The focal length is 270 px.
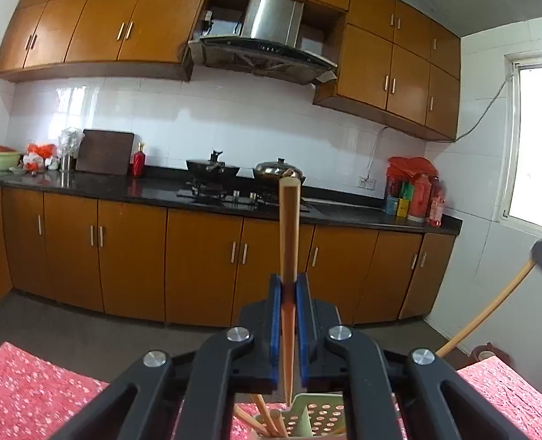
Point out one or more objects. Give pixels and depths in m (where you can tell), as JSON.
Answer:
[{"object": "wooden chopstick", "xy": [289, 237], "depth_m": 0.097}, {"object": "red floral cloth", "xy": [26, 403]}]

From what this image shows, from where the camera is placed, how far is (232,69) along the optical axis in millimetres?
1564

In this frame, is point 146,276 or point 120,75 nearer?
point 146,276

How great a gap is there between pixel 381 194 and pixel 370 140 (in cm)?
44.3

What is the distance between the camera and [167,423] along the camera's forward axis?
0.174 ft

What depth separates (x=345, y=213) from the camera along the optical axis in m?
1.57

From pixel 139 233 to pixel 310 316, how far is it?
128.3 cm

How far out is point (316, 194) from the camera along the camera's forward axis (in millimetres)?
1897

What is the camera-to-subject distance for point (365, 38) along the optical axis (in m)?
1.35

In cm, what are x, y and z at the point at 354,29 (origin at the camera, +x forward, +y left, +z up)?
(132.1, -50.0, 119.3)

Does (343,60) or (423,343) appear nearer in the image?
(343,60)

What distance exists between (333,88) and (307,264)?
3.420ft

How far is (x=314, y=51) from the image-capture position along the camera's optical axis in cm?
165.5

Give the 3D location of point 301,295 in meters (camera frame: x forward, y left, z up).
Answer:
(0.100, -0.011, -0.029)

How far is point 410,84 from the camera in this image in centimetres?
147.7

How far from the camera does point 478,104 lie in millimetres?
1415

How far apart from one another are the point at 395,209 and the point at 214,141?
1.36m

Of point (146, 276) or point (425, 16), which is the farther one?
point (425, 16)
